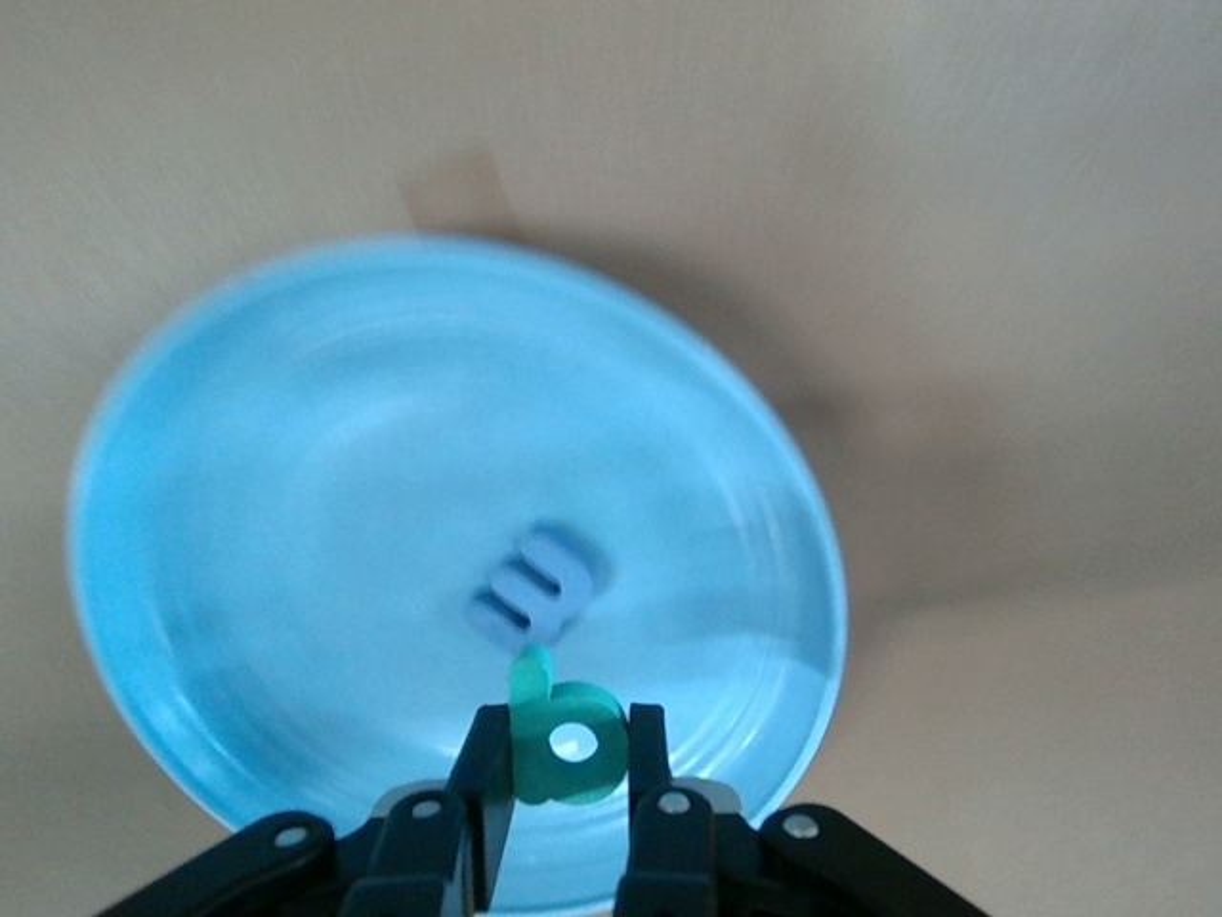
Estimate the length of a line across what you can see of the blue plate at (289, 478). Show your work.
True span ~ 18.6 cm
Edges: (69, 544), (829, 524)
Span in pixels = sqrt((829 - 69)**2 + (544 - 524)**2) = 760 px
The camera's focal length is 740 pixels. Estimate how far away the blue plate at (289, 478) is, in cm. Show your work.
Depth = focal length * true span / span in pixels = 740 * 18.6 / 760 = 18.1 cm
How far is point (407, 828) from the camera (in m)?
0.11
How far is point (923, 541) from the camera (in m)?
0.20
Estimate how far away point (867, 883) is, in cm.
9.6
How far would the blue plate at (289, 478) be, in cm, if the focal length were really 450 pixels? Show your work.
Depth = focal length * true span / span in pixels = 450 * 18.6 / 760 = 11.0 cm
